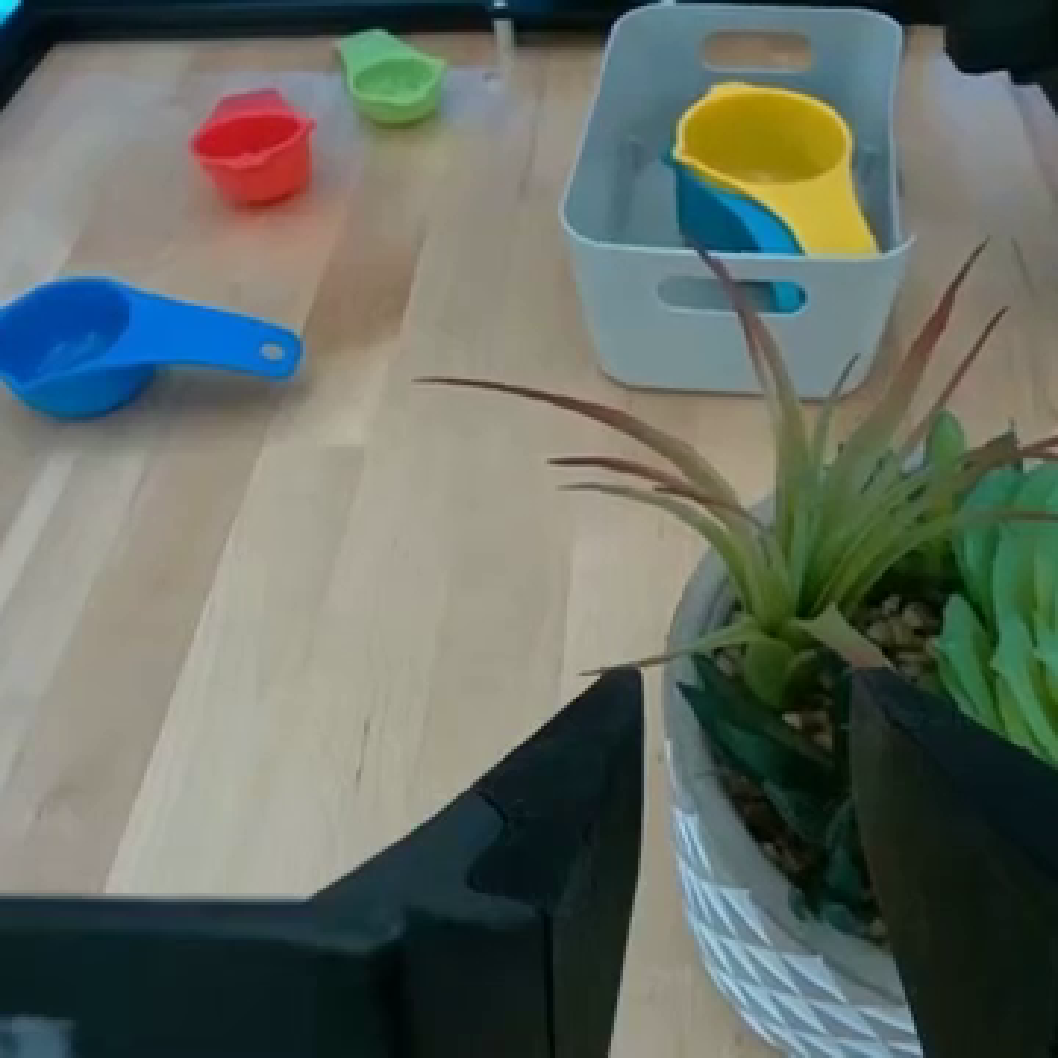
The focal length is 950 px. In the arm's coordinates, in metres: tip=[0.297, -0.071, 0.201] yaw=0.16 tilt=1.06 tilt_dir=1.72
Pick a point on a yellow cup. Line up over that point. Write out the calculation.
Yellow cup: at (771, 163)
Spot straight below the gripper: below the image
Offset right in the image ≈ 0.045 m
Offset up in the image ≈ 0.368 m
Image right, in the arm's axes = (cos(yaw), sin(yaw)) = (cos(0.16), sin(0.16)) = (0.987, 0.159)
Image up, in the arm's axes = (-sin(yaw), cos(yaw)) = (-0.159, 0.987)
Move = offset right × image right + offset up × image up = 0.045 × (0.987, 0.159) + 0.368 × (-0.159, 0.987) = (-0.014, 0.370) m
Goal = tip + move = (0.297, -0.071) + (-0.014, 0.370) = (0.283, 0.299) m
Length of the move = √((-0.014)² + 0.370²) = 0.370 m
Already lined up (within 0.02 m)? 0.370 ≥ 0.02, so no
